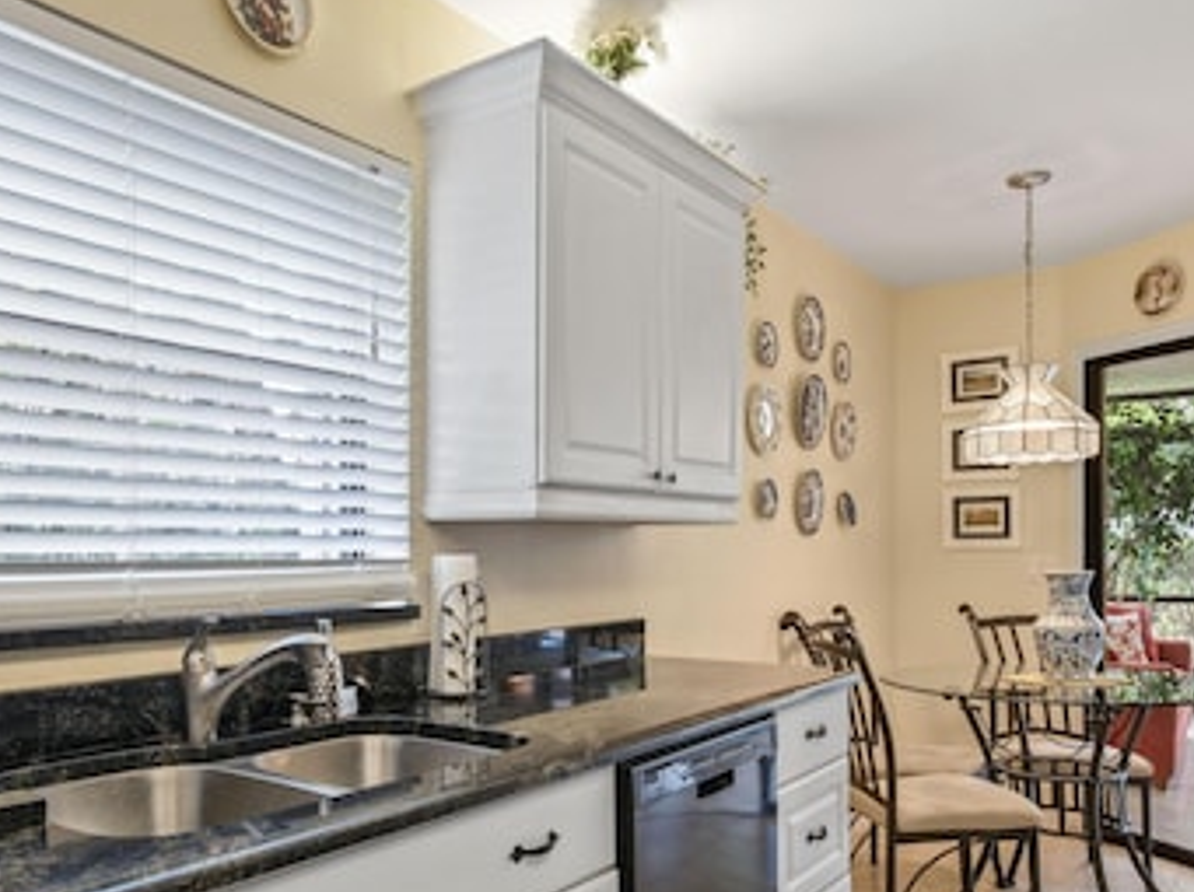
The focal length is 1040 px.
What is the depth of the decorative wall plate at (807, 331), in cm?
418.8
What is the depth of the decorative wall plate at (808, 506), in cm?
422.7
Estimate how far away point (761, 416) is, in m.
3.818
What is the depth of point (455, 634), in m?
2.281
